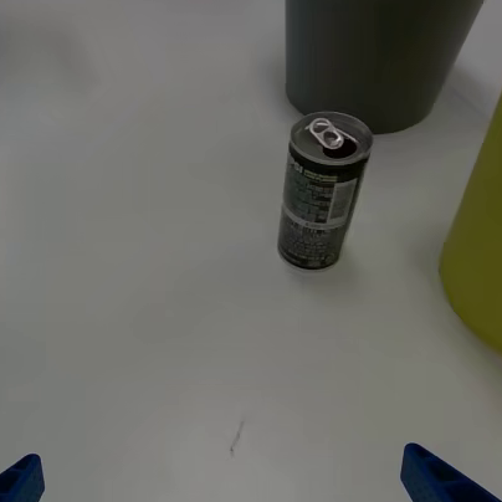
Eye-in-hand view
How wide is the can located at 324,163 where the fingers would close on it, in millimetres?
Approx. 49 mm
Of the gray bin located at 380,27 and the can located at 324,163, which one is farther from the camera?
The gray bin
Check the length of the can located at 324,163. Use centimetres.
Approx. 11.3 cm
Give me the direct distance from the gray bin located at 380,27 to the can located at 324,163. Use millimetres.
Approx. 177 mm
